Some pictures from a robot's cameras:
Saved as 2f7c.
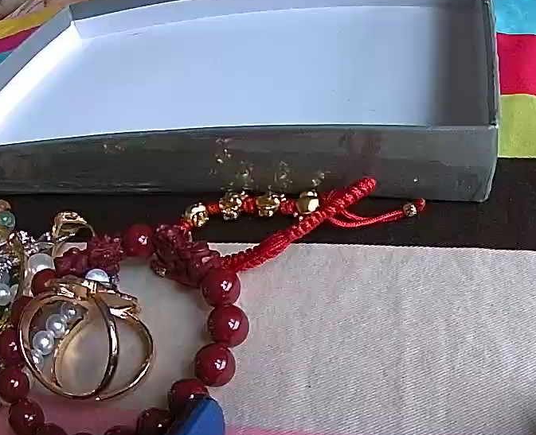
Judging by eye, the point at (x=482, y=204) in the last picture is 15 cm from the camera.
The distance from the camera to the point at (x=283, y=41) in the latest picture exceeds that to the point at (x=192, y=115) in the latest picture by 3 cm.
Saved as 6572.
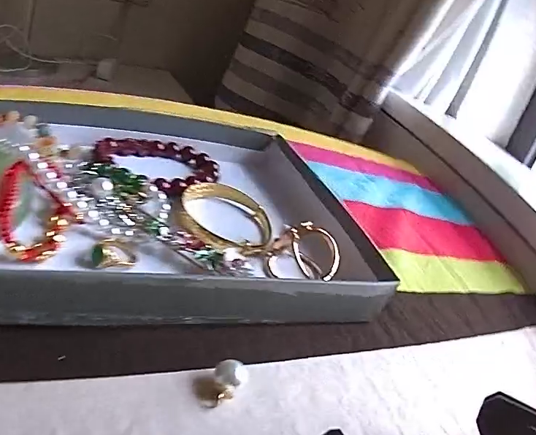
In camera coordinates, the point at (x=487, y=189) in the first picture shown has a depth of 15 cm.
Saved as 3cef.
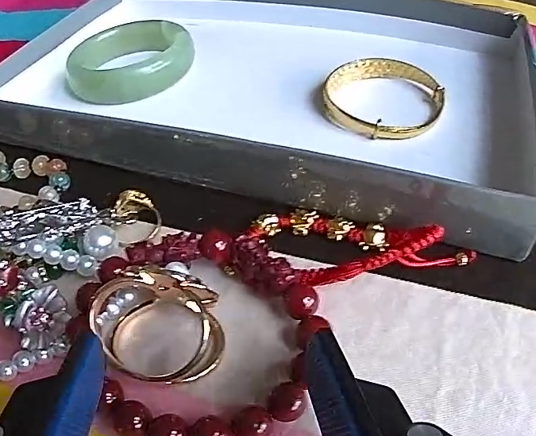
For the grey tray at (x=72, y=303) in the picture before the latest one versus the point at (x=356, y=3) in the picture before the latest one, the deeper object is the point at (x=356, y=3) in the picture before the latest one.
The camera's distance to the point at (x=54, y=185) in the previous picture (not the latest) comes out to 20 cm.
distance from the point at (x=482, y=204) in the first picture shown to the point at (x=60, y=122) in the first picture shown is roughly 22 cm
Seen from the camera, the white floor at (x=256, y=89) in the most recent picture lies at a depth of 26 cm.
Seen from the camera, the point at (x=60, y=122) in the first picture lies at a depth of 26 cm.
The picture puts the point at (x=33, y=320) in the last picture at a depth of 15 cm.
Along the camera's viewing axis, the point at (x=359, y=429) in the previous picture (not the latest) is 19 cm out.
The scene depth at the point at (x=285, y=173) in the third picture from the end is 16 cm.
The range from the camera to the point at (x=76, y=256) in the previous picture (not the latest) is 20 cm.
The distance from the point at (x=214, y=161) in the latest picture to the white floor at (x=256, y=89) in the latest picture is 8 cm.
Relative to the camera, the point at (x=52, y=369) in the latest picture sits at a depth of 15 cm.
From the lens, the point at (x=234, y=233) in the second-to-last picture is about 27 cm away.
